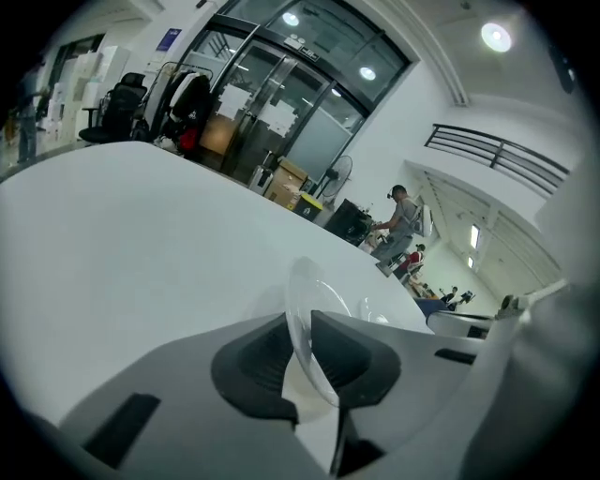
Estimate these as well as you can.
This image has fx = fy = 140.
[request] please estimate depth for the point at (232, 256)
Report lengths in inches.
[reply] Depth: 8 inches.
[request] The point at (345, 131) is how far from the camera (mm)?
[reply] The depth is 2249 millimetres.
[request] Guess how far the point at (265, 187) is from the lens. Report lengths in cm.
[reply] I'd estimate 196 centimetres.
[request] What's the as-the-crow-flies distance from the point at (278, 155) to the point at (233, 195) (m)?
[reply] Just about 2.53 metres.
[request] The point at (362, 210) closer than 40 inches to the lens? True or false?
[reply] False
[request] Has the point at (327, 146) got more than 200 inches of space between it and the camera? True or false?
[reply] False
